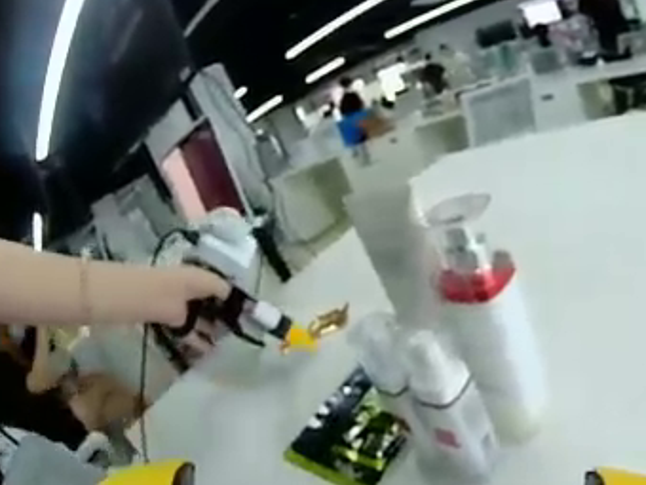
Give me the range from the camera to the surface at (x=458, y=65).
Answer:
The surface at (x=458, y=65) sits 452.1 centimetres from the camera.
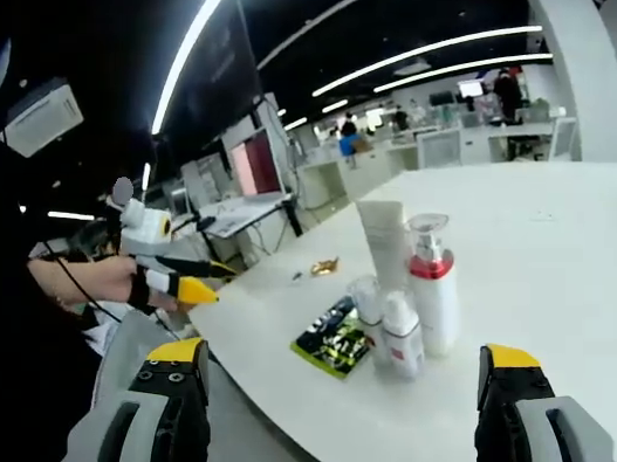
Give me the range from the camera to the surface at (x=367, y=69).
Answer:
The surface at (x=367, y=69) sits 420.2 centimetres from the camera.
